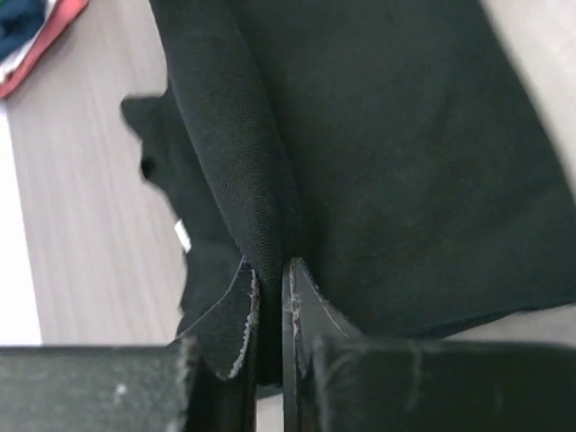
Please tell me the depth of pixel x=306, y=57 as seen from the camera. [cm] No need to be exact. Leave out the unit. 27
Please tell me the depth of pixel x=312, y=290 as seen from the camera. [cm] No need to be exact. Leave out the unit. 11
Please tell me the depth of pixel x=515, y=88 as seen from the camera. [cm] No need to be exact. Leave out the unit. 23
Please tell me the depth of pixel x=227, y=83 as seen from the camera. [cm] No need to be exact. Leave out the unit. 17
Please tell me the depth of pixel x=45, y=22 as seen from the camera. [cm] No need to be exact. Leave out the unit. 51
Please tell me the depth of pixel x=70, y=117 as seen from the camera. [cm] No need to be exact. Leave out the unit. 52
Roughly how far is pixel x=312, y=290 from pixel x=45, y=22 in the actual scene, in cm? No need to be exact. Leave out the unit. 53
